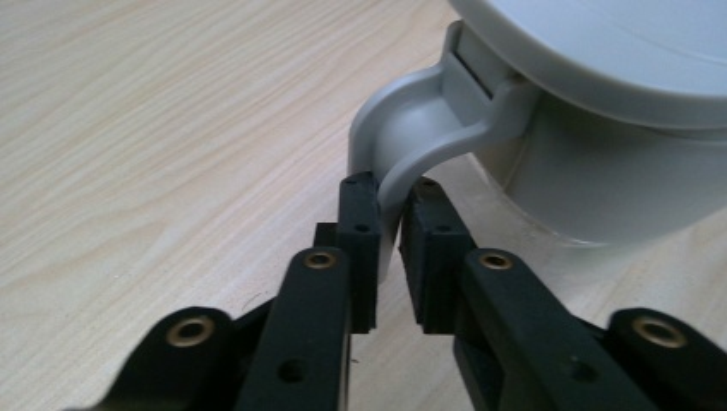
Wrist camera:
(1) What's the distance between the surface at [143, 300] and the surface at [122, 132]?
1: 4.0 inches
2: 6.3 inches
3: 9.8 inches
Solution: 1
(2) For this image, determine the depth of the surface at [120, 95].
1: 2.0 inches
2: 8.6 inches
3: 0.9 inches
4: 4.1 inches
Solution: 2
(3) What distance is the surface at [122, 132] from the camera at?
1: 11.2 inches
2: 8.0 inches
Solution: 2
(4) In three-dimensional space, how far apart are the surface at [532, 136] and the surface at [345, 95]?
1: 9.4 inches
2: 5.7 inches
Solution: 2
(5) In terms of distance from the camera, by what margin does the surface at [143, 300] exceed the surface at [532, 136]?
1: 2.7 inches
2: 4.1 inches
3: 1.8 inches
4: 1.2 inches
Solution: 1
